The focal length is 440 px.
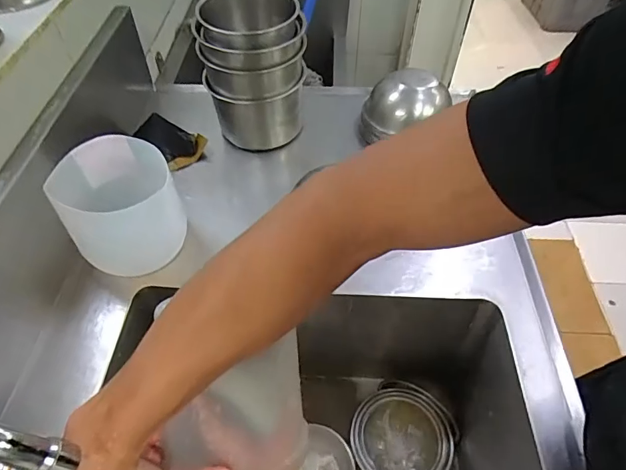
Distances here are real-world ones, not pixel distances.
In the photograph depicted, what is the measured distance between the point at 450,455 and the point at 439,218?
2.108ft

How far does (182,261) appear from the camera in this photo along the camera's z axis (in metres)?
0.624

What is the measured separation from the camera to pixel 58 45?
630 mm

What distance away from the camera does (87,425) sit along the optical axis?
284 millimetres

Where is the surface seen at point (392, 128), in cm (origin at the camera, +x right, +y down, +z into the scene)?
(14.1, -18.9, 77.6)

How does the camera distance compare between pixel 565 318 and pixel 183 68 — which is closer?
pixel 183 68

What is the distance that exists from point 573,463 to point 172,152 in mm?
739

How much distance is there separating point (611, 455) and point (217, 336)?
0.417m

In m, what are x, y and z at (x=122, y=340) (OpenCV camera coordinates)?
(-0.256, 0.142, 0.586)

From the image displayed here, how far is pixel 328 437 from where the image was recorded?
762 millimetres

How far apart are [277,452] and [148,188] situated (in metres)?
0.430

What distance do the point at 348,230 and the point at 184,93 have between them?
2.515 ft

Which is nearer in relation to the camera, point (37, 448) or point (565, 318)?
point (37, 448)

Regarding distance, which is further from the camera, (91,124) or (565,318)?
(565,318)

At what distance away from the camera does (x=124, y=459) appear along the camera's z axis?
28.1cm

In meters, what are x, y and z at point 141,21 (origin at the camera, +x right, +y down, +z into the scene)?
(-0.420, -0.522, 1.063)

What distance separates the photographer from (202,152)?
805 millimetres

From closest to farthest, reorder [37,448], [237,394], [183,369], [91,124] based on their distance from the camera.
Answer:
[37,448] → [183,369] → [237,394] → [91,124]

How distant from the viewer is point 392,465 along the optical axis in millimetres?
734

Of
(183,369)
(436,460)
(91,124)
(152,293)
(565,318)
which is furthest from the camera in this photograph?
(565,318)

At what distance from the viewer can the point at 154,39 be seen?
3.703ft

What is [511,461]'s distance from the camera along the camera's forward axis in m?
0.660

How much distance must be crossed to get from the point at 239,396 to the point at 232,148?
53.2 cm
